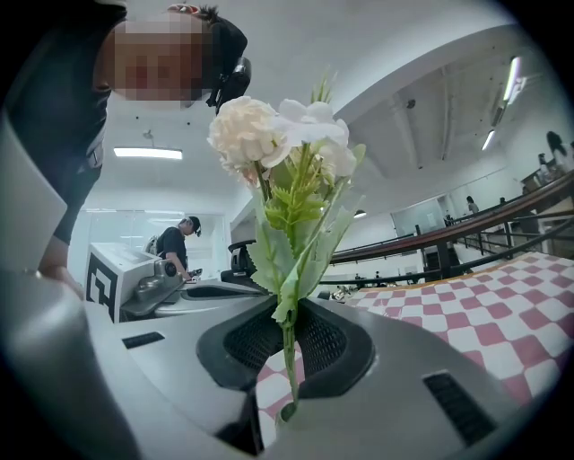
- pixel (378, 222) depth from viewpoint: 5.4 m.
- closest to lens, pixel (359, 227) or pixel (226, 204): Pixel (226, 204).
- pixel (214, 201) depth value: 3.3 m.
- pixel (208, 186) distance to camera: 3.2 m.
